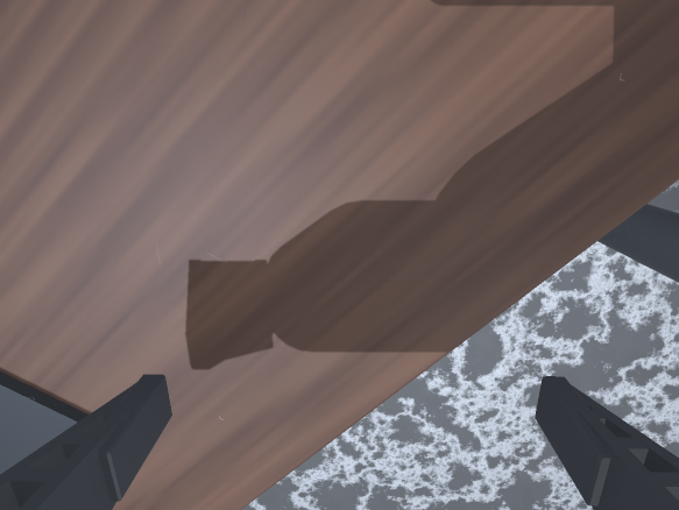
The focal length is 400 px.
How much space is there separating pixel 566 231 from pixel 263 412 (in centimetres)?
11.1

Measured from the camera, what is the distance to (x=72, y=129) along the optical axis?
0.345 feet

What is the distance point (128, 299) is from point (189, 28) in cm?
7.8

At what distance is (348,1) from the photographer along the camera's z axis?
93 mm

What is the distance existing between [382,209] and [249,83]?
0.05m

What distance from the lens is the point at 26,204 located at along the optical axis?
112mm

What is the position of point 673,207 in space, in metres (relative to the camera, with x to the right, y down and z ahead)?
(0.755, -0.107, 0.875)

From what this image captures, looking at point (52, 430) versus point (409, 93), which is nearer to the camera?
point (409, 93)

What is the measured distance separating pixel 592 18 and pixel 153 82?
10.9 centimetres

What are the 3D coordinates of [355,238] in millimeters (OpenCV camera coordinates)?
(5, -5, 113)

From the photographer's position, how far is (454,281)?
0.12 metres

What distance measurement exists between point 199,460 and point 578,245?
5.64 inches

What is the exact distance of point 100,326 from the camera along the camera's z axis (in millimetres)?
125

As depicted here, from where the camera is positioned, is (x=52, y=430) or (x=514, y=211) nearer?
(x=514, y=211)

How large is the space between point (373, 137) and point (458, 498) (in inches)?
53.80

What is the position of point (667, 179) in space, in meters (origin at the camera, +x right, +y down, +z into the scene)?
(0.089, -0.020, 0.105)

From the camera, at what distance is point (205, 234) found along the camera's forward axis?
0.373 ft

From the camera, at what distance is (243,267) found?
117 mm

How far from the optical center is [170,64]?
99 mm

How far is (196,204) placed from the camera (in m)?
0.11
